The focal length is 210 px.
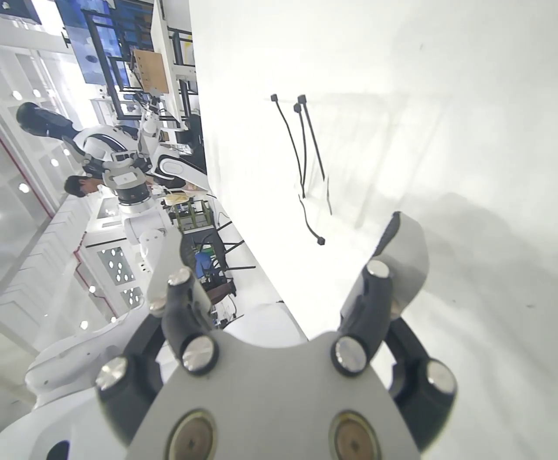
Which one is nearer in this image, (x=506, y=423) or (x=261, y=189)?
(x=506, y=423)

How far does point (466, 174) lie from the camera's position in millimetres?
100

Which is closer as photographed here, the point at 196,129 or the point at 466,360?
the point at 466,360

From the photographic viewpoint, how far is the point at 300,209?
0.23m

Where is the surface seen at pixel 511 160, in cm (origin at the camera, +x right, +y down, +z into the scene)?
(10.0, -2.6, 8.6)

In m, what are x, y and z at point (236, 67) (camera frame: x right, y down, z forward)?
(-0.069, -0.231, 0.293)

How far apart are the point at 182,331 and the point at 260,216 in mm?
277

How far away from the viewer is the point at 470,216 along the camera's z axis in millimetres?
102

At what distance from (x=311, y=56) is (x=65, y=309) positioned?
613.4 cm

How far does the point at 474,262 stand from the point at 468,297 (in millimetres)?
22

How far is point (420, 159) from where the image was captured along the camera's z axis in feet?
0.38

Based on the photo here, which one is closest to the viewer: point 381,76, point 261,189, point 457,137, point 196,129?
point 457,137

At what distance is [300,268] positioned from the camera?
264 millimetres

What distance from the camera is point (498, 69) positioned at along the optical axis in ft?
0.27

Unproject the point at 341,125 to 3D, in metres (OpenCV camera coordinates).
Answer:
(0.048, -0.076, 0.158)

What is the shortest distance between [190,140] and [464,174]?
3.22 metres

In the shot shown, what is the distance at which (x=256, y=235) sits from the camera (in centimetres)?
37.6

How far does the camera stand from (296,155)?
21.9 centimetres

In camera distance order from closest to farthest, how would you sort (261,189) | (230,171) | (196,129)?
(261,189)
(230,171)
(196,129)

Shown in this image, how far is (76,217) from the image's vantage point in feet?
14.89

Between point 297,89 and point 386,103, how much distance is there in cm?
9.9

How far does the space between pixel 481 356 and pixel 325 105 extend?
0.648 ft

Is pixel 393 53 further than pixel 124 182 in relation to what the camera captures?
No
